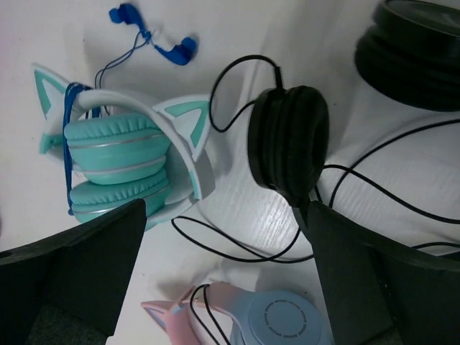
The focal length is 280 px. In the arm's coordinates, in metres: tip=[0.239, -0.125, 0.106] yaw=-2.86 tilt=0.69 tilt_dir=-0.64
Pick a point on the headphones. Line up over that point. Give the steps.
Headphones: pixel (144, 152)
Going straight down, the gripper lands at: (252, 184)
Error right in the image ≈ -0.087 m
Error up in the image ≈ 0.011 m
Image right, in the arm's axes = (cos(yaw), sin(yaw)) = (cos(-2.86), sin(-2.86)) = (-0.961, -0.278)
Image up, in the arm's axes = (-sin(yaw), cos(yaw)) = (0.278, -0.961)
Move = error right × image right + error up × image up = -0.087 × (-0.961, -0.278) + 0.011 × (0.278, -0.961) = (0.087, 0.014) m
Goal = tip + move = (0.239, -0.125) + (0.087, 0.014) = (0.326, -0.111) m
Distance to move = √(0.087² + 0.014²) = 0.088 m
Lined up already (within 0.02 m)? 0.088 ≥ 0.02, so no
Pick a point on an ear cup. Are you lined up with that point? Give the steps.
Ear cup: pixel (117, 149)
Going straight down, the gripper lands at: (252, 184)
Error right in the image ≈ -0.099 m
Error up in the image ≈ 0.015 m
Image right, in the arm's axes = (cos(yaw), sin(yaw)) = (cos(-2.86), sin(-2.86)) = (-0.961, -0.278)
Image up, in the arm's axes = (-sin(yaw), cos(yaw)) = (0.278, -0.961)
Move = error right × image right + error up × image up = -0.099 × (-0.961, -0.278) + 0.015 × (0.278, -0.961) = (0.099, 0.013) m
Goal = tip + move = (0.239, -0.125) + (0.099, 0.013) = (0.338, -0.112) m
Distance to move = √(0.099² + 0.013²) = 0.100 m
Lined up (within 0.02 m)? 0.100 ≥ 0.02, so no
